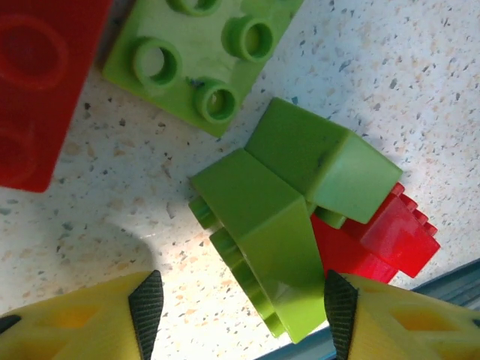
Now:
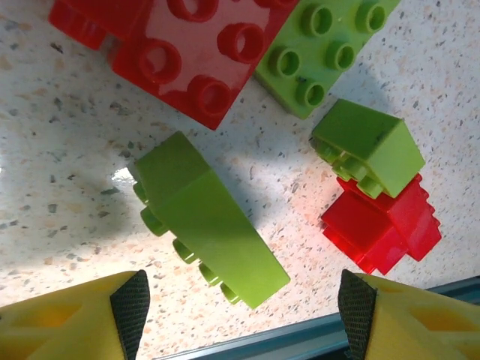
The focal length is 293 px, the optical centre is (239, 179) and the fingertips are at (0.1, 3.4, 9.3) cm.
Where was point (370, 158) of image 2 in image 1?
[313, 189]
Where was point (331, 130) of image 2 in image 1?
[267, 144]
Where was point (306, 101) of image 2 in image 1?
[206, 116]
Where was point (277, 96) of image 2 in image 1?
[167, 111]
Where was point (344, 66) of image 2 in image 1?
[262, 53]
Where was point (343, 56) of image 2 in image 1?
[260, 38]
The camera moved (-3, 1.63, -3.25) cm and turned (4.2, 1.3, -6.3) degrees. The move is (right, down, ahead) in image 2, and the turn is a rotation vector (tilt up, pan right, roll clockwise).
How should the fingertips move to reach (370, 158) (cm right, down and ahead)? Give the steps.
In image 1: (313, 189)
Lens distortion: small
Without the rotation = (313, 189) rotated by (-4.2, -1.3, 6.3) degrees = (304, 218)
Shift in x = 304 − 370 = -66 px
Pixels from centre = 304 − 239 = 65 px
Depth = (focal length × move right − pixels from centre × move ahead) ÷ shift = (293 × (-3) − 65 × (-3.25)) ÷ (-66) = (-879 − (-211.25)) ÷ (-66) = -667.75 ÷ (-66) = 10.1 cm
Right of the camera = (x − centre x) × depth ÷ focal length = (370 − 239) × 10.1 ÷ 293 = 4.5 cm
Down from the camera = (y − centre y) × depth ÷ focal length = (158 − 179) × 10.1 ÷ 293 = -0.7 cm
Offset = (right, down, depth) − fingertips = (4.5, -0.7, 10.1) − (0.1, 3.4, 9.3) = (4.4, -4.1, 0.8) cm
Between the fingers? no
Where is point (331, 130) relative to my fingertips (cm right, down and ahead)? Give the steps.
In image 1: (267, 144)
Lens distortion: small
Without the rotation = (267, 144) rotated by (-4.2, -1.3, 6.3) degrees = (263, 169)
Shift in x = 263 − 331 = -68 px
Pixels from centre = 263 − 239 = 24 px
Depth = (focal length × move right − pixels from centre × move ahead) ÷ shift = (293 × (-3) − 24 × (-3.25)) ÷ (-68) = (-879 − (-78)) ÷ (-68) = -801 ÷ (-68) = 11.8 cm
Right of the camera = (x − centre x) × depth ÷ focal length = (331 − 239) × 11.8 ÷ 293 = 3.7 cm
Down from the camera = (y − centre y) × depth ÷ focal length = (130 − 179) × 11.8 ÷ 293 = -2.0 cm
Offset = (right, down, depth) − fingertips = (3.7, -2.0, 11.8) − (0.1, 3.4, 9.3) = (3.6, -5.4, 2.5) cm
Between the fingers? no
